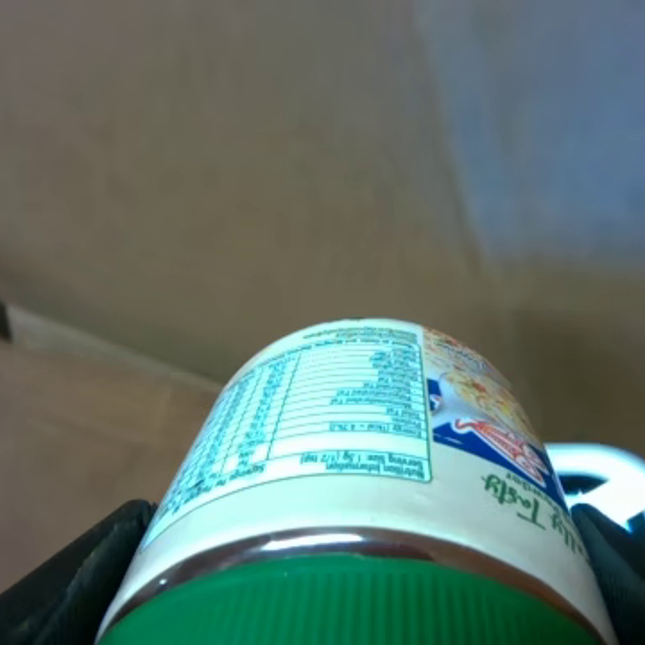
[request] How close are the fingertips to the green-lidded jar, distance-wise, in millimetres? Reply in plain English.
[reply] roughly 33 mm
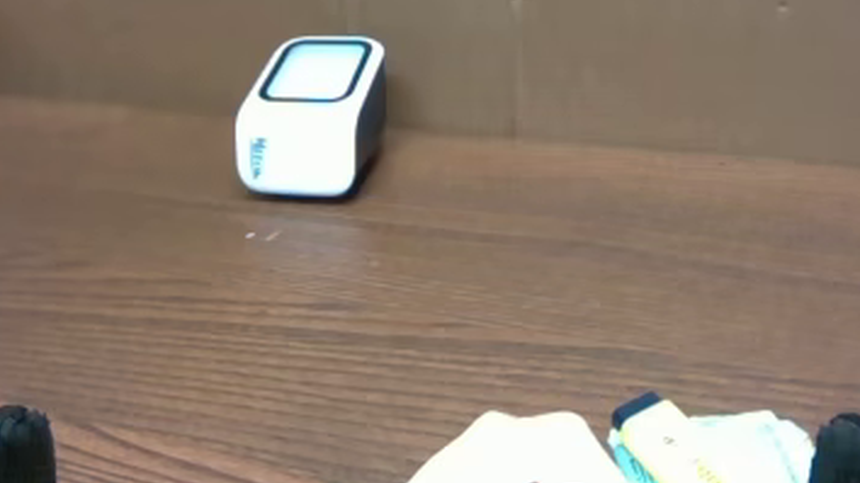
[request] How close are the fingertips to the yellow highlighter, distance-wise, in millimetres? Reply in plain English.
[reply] roughly 222 mm
